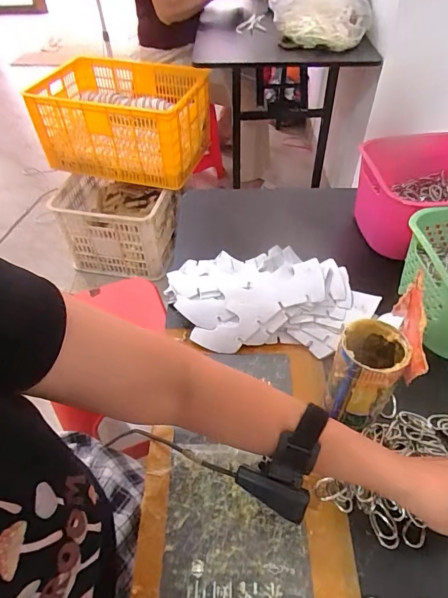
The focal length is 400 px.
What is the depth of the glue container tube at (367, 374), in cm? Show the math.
Edge pixels: (387, 323), (336, 420)
Actual size ≈ 11.9 cm
Size in the image = sqrt((387 - 336)^2 + (420 - 323)^2) = 110 px
Distance = focal length * actual size / size in the image = 400 * 11.9 / 110 = 43.3 cm
